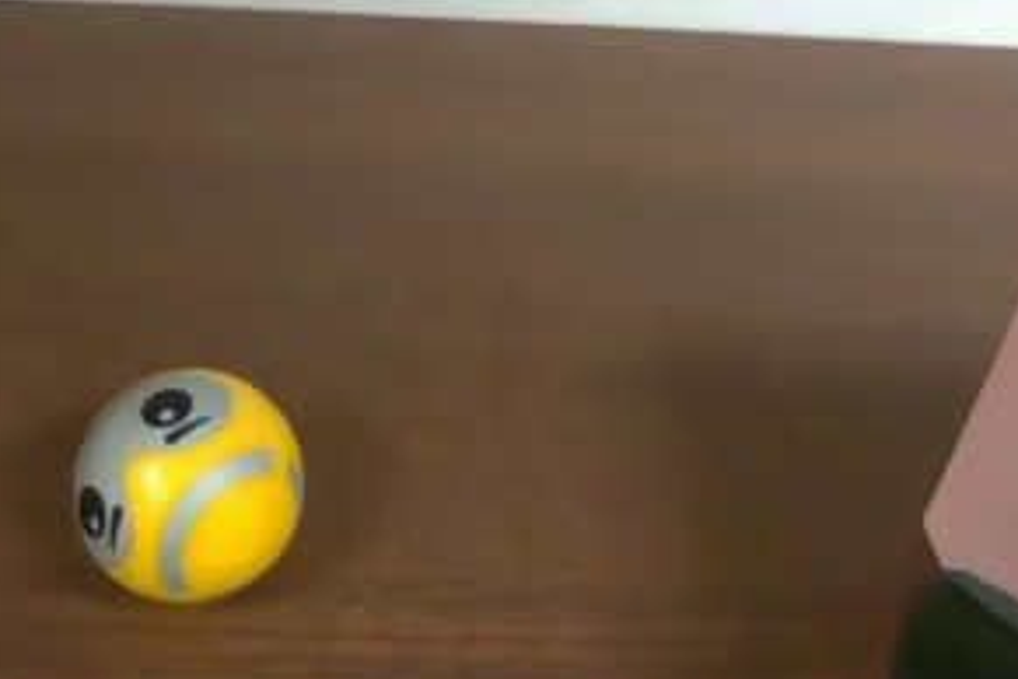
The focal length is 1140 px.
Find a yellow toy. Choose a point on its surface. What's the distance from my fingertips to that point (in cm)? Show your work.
Where the fingertips would meet: pixel (358, 639), depth: about 9.5 cm
Yellow toy: pixel (190, 463), depth: about 27.4 cm
Forward = object depth - fingertip depth = 27.4 - 9.5 = 17.9 cm
Right of the fingertips: about -4.2 cm
Down from the fingertips: about 2.1 cm
Straight-line distance = sqrt(forward^2 + right^2 + down^2) = sqrt(17.9^2 + (-4.2)^2 + 2.1^2) = 18.5 cm
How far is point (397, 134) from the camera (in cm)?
51.0
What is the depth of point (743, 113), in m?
0.535
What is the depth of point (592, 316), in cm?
40.4
